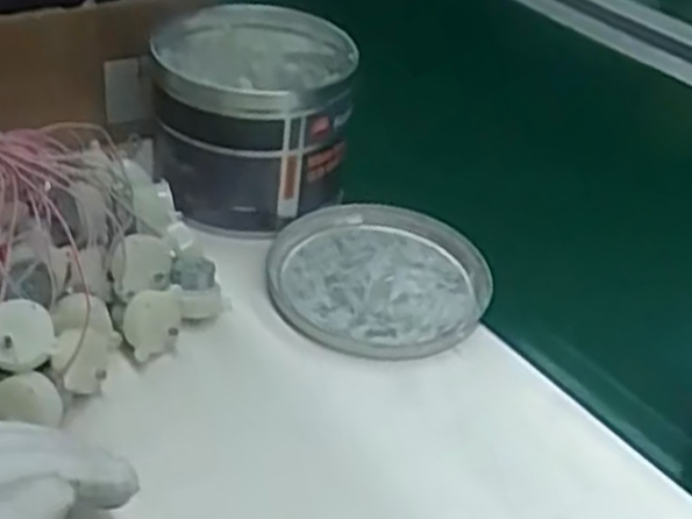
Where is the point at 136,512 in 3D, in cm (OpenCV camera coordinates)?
(-9.1, 11.1, 39.5)

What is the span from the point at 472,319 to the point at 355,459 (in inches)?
4.95

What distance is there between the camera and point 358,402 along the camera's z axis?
472mm

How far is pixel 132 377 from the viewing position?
466 millimetres

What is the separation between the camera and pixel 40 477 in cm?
32.7

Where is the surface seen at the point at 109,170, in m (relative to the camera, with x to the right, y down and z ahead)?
(-0.129, -0.049, 0.493)

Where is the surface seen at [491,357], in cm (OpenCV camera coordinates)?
(7.9, 5.3, 50.5)

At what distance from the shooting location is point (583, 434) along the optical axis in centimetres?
46.5

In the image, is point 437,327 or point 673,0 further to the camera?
point 673,0

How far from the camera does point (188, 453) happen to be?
0.43 metres

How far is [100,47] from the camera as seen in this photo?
0.60 meters

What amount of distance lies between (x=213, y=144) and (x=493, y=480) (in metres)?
0.25

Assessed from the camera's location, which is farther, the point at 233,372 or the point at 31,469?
the point at 233,372

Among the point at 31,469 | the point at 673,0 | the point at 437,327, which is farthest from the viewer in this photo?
the point at 673,0

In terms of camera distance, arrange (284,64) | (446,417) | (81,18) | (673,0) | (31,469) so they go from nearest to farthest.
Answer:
1. (31,469)
2. (446,417)
3. (81,18)
4. (284,64)
5. (673,0)

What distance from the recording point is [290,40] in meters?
0.62

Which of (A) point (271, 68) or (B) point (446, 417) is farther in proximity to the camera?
(A) point (271, 68)

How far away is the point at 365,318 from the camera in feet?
1.72

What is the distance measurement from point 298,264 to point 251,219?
1.79 inches

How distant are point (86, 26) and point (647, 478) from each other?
0.43 m

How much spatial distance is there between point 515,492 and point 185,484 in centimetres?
15.5

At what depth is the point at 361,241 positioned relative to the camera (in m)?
0.58
